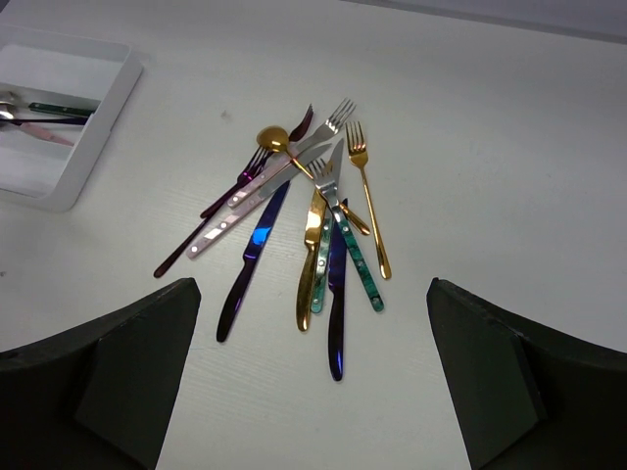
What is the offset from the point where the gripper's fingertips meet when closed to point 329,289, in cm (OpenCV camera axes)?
(2.2, 4.3, 29.4)

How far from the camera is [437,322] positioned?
0.137m

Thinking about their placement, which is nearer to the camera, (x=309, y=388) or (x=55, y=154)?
(x=309, y=388)

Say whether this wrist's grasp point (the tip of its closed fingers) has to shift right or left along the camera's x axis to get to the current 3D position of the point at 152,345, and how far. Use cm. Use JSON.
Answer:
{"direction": "left", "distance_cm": 4.5}

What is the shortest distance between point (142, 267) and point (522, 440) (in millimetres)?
466

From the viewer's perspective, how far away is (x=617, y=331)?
1.327ft

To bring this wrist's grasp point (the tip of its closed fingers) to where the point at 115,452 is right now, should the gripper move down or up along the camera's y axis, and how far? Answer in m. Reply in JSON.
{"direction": "down", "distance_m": 0.030}

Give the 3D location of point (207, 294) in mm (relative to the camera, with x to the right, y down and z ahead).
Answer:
(-121, 72, 454)

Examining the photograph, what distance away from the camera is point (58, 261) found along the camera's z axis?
0.485m

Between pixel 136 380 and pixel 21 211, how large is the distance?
54.7 cm

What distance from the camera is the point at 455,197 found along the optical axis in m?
0.475

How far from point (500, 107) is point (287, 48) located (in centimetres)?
31.9

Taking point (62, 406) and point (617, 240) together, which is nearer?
point (62, 406)

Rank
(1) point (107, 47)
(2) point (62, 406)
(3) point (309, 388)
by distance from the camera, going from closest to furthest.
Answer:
(2) point (62, 406) → (3) point (309, 388) → (1) point (107, 47)

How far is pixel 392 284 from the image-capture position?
442mm

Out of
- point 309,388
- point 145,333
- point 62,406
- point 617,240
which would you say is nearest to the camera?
point 62,406

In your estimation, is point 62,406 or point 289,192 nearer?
point 62,406

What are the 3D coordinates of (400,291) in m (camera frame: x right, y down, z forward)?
(0.102, 0.066, 0.438)

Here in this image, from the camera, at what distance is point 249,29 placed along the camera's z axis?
0.605m

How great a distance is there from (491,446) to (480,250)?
387 millimetres

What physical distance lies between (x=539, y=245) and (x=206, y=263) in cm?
39.4

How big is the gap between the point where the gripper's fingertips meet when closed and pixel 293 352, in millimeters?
296

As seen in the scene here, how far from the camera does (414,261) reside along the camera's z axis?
449mm

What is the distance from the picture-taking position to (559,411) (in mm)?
68

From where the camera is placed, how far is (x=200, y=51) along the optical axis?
596 millimetres

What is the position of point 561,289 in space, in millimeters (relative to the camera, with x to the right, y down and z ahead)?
(280, 62, 425)

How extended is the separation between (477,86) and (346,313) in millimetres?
365
